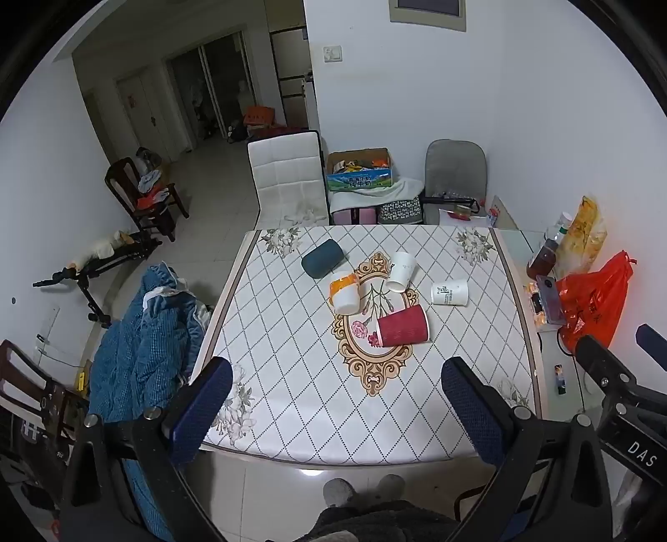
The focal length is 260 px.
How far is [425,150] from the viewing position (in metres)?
1.282

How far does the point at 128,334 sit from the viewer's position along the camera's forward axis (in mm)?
961

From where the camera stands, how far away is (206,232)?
2.143m

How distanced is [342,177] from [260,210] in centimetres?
55.5

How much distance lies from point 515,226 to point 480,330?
32.16 inches

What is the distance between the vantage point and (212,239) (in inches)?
81.38

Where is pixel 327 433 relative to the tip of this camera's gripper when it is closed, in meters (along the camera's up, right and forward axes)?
(-0.277, -0.017, 0.337)

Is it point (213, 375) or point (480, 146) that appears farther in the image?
point (480, 146)

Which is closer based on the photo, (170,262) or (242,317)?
(242,317)

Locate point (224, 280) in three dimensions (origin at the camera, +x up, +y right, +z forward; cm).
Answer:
(2.3, -81.9, 176.1)

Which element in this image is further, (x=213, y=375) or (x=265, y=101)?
(x=265, y=101)

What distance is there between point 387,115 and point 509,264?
3.329ft

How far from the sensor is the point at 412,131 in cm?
120.6

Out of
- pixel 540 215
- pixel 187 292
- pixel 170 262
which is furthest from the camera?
pixel 170 262

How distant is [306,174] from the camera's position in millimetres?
1336

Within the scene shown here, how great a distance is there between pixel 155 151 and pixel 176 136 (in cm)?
53.2

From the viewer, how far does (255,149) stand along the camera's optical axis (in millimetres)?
1216

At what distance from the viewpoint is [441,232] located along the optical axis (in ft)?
2.618

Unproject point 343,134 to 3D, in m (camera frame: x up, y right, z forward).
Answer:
(0.849, 0.045, 1.278)

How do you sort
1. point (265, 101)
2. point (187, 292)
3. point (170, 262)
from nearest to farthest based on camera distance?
1. point (187, 292)
2. point (170, 262)
3. point (265, 101)

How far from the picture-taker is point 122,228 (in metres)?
1.753

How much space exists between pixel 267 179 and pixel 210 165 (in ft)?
8.623

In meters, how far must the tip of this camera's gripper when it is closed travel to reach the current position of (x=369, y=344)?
0.478

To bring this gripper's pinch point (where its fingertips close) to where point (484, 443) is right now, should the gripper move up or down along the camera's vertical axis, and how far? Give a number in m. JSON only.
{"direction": "down", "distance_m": 0.025}

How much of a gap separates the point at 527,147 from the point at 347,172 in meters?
0.921

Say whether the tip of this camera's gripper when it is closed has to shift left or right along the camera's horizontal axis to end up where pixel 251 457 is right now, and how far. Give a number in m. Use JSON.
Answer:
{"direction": "left", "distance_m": 0.193}

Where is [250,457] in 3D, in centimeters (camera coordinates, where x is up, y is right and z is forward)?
(-39.9, -19.5, 46.5)
